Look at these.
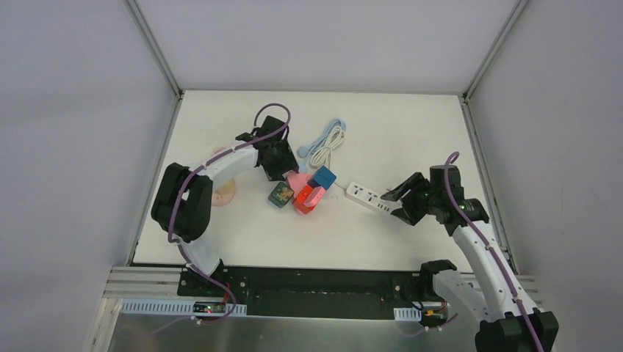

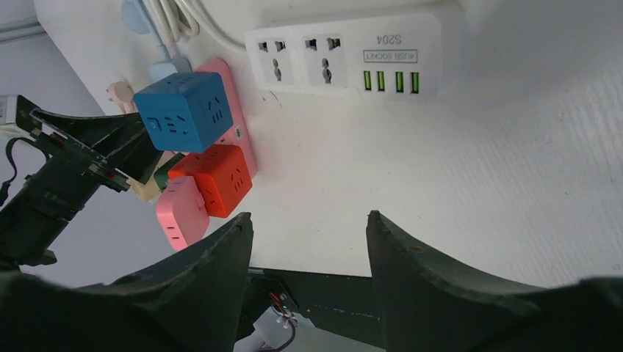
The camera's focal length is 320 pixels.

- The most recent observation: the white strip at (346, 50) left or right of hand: Right
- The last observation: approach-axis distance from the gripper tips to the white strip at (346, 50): 10.8 cm
